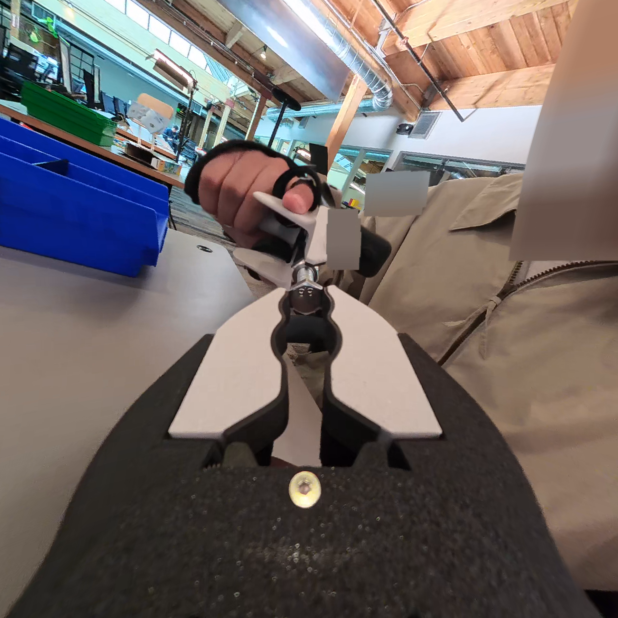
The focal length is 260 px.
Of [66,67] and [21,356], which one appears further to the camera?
[66,67]

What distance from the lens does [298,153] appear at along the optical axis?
2.678m

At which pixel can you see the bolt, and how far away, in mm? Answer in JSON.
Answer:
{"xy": [305, 301], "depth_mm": 133}

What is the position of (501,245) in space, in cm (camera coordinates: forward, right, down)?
(33.3, 24.7, -8.1)

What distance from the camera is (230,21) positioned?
14.781ft

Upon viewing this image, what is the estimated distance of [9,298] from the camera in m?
0.235

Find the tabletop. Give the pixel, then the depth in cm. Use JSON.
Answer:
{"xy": [100, 334], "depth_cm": 24.6}

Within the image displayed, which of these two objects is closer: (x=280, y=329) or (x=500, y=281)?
(x=280, y=329)

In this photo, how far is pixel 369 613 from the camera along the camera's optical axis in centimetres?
3.6

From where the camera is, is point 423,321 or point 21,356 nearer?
point 21,356

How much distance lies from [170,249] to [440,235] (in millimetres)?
478

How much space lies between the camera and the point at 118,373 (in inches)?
8.61

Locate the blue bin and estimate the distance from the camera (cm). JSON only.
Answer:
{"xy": [83, 214], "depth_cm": 29.6}

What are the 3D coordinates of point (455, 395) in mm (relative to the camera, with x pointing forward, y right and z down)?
(72, 41, 24)

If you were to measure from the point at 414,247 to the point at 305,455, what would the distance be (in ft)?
1.100

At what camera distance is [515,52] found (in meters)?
2.891

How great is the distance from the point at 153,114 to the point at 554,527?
2.756m

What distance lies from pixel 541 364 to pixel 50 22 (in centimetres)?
802.5

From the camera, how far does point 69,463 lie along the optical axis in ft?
0.500

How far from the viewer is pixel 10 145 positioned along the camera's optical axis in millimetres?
386
